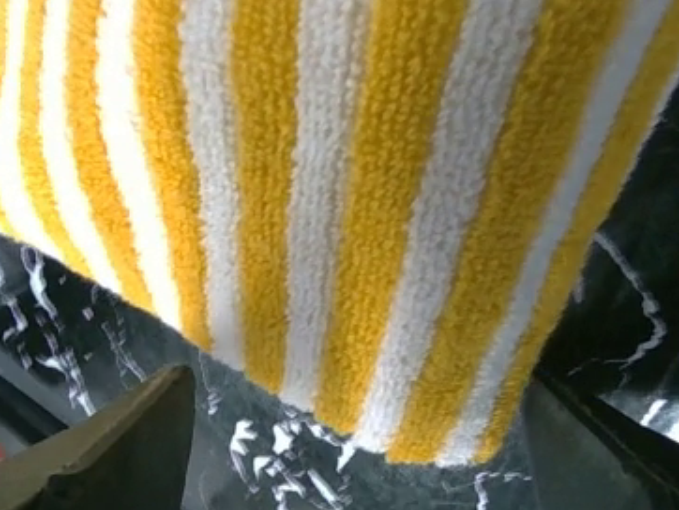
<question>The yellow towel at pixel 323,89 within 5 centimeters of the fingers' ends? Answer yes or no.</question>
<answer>No.</answer>
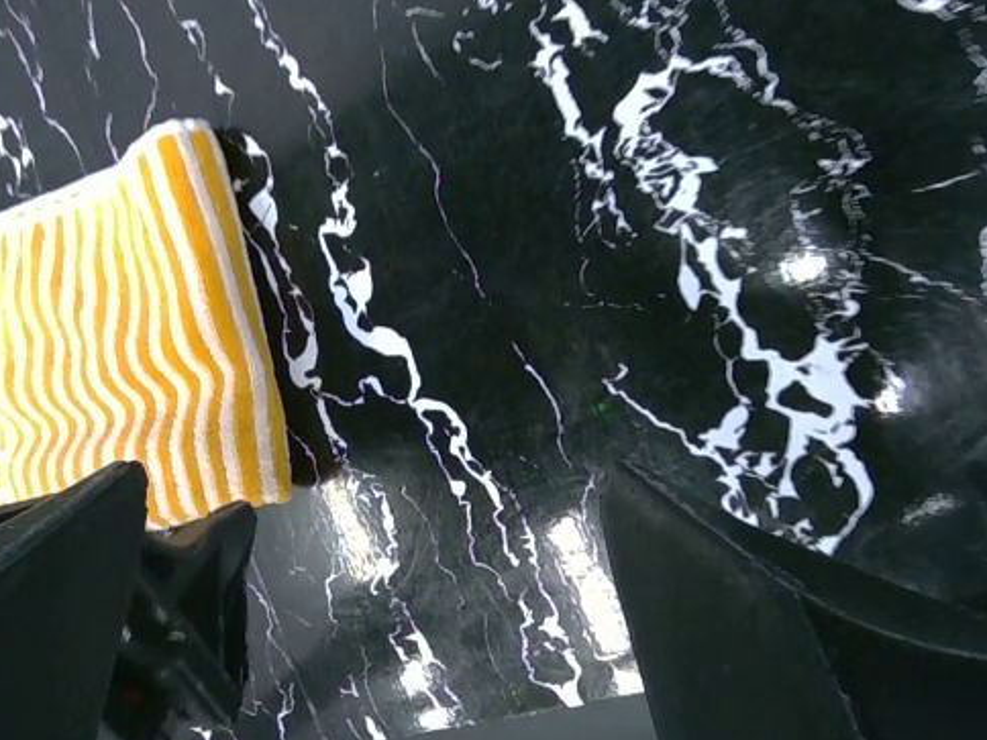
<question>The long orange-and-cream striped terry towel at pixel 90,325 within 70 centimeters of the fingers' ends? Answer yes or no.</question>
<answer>Yes.</answer>
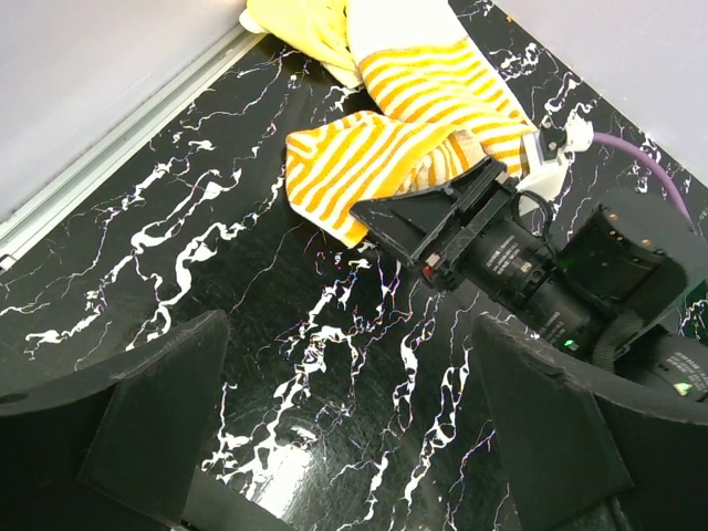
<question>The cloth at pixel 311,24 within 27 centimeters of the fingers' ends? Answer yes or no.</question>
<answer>No.</answer>
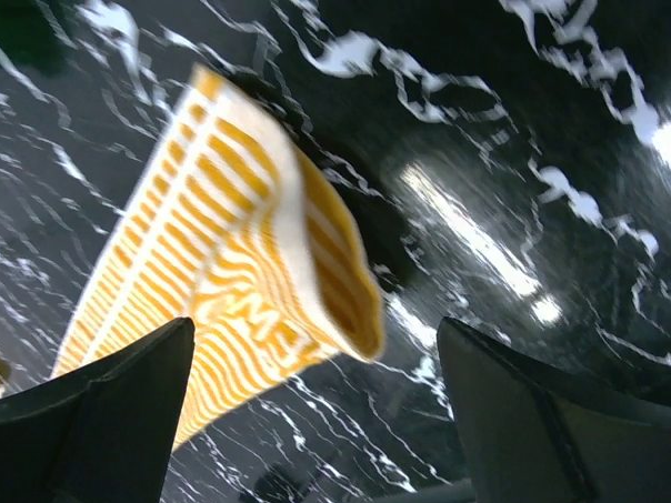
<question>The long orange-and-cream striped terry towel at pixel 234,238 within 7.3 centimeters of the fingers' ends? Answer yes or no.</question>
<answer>No.</answer>
